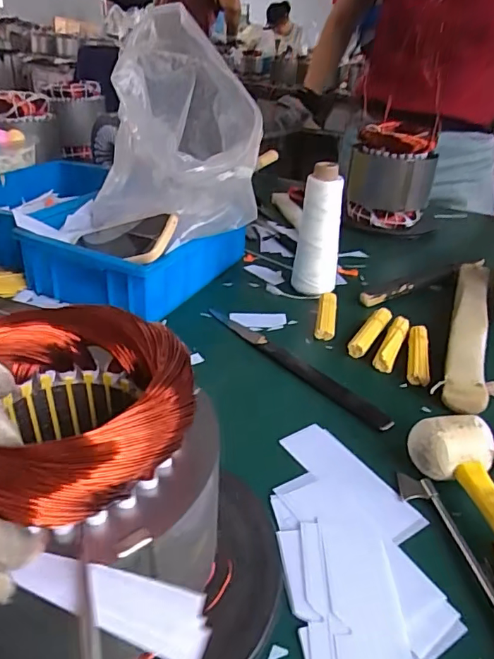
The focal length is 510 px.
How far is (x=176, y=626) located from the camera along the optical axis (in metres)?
0.187

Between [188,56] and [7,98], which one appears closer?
[188,56]

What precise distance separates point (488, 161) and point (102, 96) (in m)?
0.933

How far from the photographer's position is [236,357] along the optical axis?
56.2cm

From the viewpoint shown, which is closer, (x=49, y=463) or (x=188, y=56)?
(x=49, y=463)

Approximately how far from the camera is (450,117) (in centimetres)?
104.9

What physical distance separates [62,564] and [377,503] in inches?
10.59

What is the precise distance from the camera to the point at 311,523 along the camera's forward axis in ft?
1.233

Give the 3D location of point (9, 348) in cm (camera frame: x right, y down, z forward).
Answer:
(-12.7, 1.0, 27.0)

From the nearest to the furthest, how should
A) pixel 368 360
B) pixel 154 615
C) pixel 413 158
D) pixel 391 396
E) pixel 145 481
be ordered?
pixel 154 615
pixel 145 481
pixel 391 396
pixel 368 360
pixel 413 158

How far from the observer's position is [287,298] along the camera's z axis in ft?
2.275

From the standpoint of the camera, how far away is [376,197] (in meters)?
0.922

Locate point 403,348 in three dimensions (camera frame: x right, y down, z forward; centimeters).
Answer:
(17.8, 2.1, 57.6)

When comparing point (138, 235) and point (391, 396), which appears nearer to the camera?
point (391, 396)

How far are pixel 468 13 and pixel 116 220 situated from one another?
0.783 m

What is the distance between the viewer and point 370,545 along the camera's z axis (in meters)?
0.363

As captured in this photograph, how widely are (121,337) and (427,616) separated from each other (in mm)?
259

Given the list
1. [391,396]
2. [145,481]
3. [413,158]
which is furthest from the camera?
[413,158]

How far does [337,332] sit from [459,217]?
0.587m

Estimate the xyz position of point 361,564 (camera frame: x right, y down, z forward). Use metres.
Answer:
(0.079, 0.162, 0.350)

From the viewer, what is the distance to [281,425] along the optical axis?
1.531 feet

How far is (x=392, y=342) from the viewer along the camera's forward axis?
1.879ft

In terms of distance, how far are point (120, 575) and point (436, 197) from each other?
1097mm
